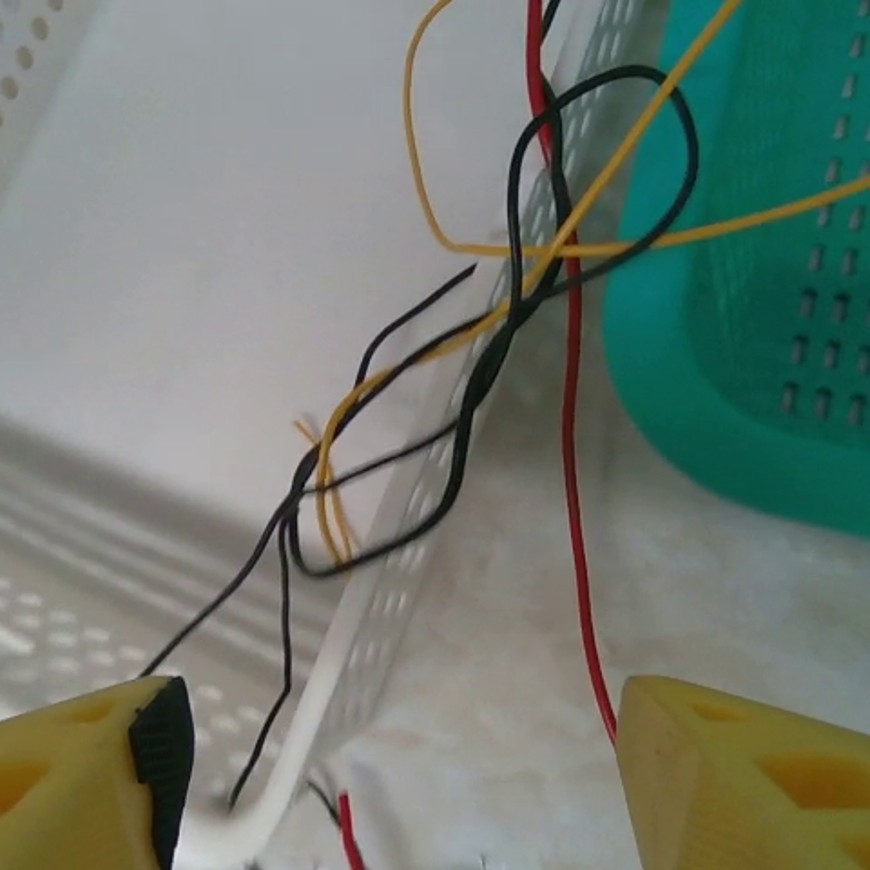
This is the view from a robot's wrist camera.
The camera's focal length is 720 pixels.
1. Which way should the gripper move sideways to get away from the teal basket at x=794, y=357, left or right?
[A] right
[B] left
[B] left
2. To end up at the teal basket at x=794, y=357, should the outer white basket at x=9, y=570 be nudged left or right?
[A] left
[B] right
[B] right
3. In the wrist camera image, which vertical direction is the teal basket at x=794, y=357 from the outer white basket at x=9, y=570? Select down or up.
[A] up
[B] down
[A] up
